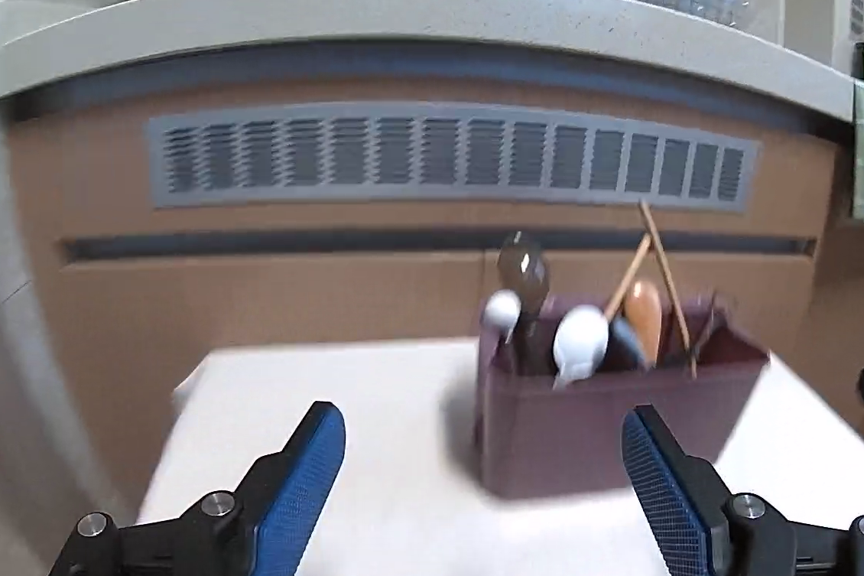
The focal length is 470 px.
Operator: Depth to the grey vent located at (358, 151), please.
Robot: 14.4 inches
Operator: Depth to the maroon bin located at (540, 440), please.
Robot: 10.1 inches
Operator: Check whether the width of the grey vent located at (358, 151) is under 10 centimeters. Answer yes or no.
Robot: yes
